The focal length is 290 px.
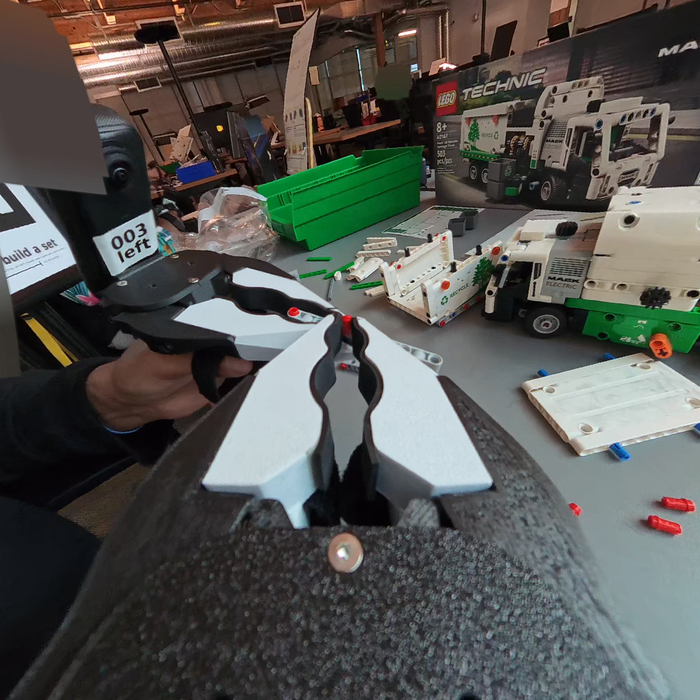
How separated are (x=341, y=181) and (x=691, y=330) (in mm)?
474

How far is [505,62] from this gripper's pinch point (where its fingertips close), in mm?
492

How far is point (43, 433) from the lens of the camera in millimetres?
246

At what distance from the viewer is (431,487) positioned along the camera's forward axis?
6.3 cm

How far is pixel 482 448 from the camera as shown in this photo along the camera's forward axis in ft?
0.24

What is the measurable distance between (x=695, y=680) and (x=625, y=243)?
202mm

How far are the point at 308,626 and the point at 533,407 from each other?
20.7 cm

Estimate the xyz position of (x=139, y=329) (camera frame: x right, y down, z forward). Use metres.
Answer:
(-0.110, -0.011, 0.154)

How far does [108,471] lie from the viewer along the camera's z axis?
0.31m

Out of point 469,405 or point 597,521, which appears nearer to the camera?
point 469,405

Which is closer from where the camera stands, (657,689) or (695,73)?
(657,689)

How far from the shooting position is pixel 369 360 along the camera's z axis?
0.337 ft

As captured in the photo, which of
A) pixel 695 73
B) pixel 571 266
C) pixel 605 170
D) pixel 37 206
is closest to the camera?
pixel 571 266

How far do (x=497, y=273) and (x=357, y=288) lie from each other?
0.19 m

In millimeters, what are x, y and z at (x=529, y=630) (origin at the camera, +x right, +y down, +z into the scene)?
(25, 40, 41)

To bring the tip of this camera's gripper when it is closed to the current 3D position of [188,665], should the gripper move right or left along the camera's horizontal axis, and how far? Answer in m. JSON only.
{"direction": "left", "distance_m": 0.020}

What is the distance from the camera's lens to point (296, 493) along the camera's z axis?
70 mm

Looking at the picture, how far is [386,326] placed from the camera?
31.2 cm

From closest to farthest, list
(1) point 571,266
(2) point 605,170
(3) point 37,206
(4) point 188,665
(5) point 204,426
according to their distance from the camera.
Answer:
(4) point 188,665 < (5) point 204,426 < (1) point 571,266 < (2) point 605,170 < (3) point 37,206

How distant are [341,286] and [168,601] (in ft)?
1.25

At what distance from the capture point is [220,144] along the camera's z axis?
3.35 meters

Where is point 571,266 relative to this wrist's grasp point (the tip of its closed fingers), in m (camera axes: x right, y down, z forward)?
(0.156, -0.043, 0.054)

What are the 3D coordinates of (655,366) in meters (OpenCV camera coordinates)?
(0.203, 0.011, 0.195)

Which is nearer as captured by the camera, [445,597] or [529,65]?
[445,597]

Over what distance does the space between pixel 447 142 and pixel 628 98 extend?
0.24 metres

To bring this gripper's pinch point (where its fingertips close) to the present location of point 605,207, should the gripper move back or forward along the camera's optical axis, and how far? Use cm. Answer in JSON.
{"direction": "forward", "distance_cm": 24.2}

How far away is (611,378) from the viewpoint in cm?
19.6
